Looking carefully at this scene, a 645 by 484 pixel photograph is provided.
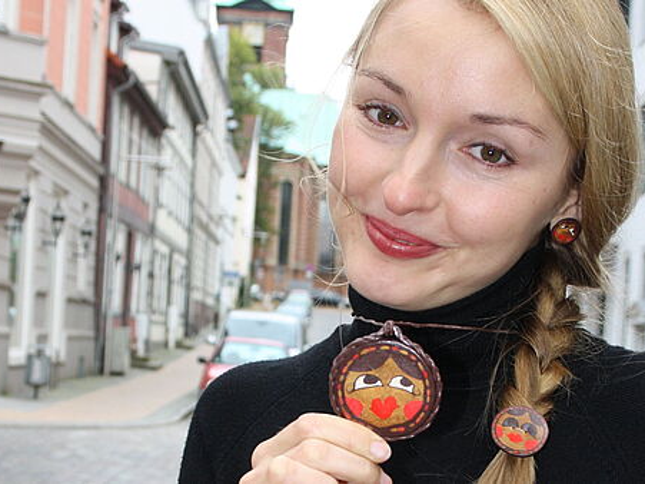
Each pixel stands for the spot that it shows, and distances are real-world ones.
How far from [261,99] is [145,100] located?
3794cm

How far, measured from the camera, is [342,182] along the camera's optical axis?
1.52 m

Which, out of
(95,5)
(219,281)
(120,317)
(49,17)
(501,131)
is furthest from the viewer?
(219,281)

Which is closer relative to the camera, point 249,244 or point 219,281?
point 219,281

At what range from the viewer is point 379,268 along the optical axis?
148cm

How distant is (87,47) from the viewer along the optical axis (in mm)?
20938

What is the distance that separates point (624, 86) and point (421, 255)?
1.18ft

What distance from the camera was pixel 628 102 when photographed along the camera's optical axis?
4.81ft

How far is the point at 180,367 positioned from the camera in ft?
87.6

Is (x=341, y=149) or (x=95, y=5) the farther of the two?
(x=95, y=5)

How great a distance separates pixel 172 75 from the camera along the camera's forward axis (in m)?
32.9

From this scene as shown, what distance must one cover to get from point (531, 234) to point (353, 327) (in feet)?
1.09

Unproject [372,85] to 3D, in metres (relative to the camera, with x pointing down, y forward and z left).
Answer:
(-0.22, 1.48, -0.07)

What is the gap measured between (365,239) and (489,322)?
223 mm

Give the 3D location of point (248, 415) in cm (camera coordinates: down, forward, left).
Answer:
(29, 178, 12)

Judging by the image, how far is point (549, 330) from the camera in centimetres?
154

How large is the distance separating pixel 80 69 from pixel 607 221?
65.3 ft

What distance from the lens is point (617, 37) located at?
144 cm

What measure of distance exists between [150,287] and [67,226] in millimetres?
11185

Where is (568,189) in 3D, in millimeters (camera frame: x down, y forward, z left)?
(-74, 1519, -351)

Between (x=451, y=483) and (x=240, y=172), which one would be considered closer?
(x=451, y=483)

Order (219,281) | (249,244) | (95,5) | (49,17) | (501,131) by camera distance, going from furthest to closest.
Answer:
(249,244) → (219,281) → (95,5) → (49,17) → (501,131)

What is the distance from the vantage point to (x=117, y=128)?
2450 cm
